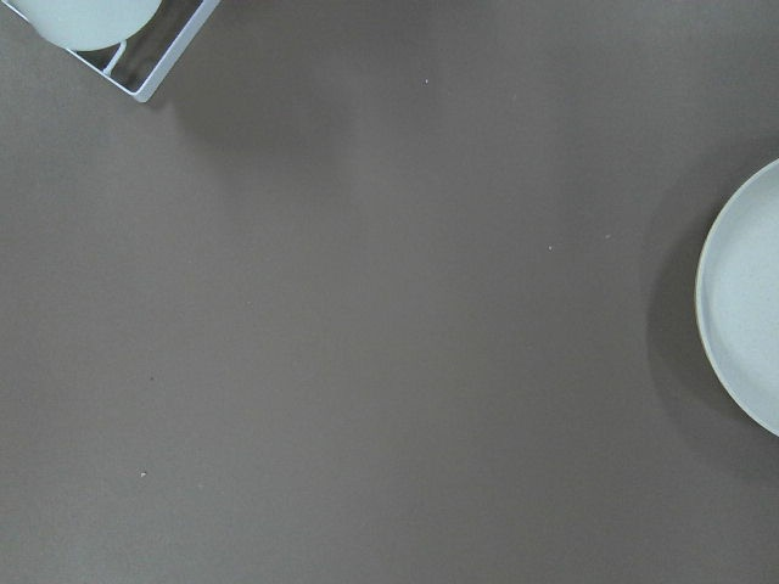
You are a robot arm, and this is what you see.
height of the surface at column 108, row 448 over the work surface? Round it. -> 0 cm
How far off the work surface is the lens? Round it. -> 38 cm
